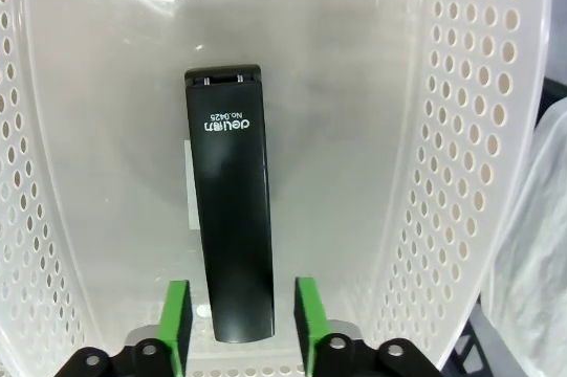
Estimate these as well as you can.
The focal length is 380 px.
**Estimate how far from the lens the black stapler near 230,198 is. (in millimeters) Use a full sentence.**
Judging by eye, the black stapler near 230,198 is 141 millimeters from the camera.

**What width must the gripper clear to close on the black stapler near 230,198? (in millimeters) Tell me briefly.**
For the black stapler near 230,198, the width is 27 millimeters.

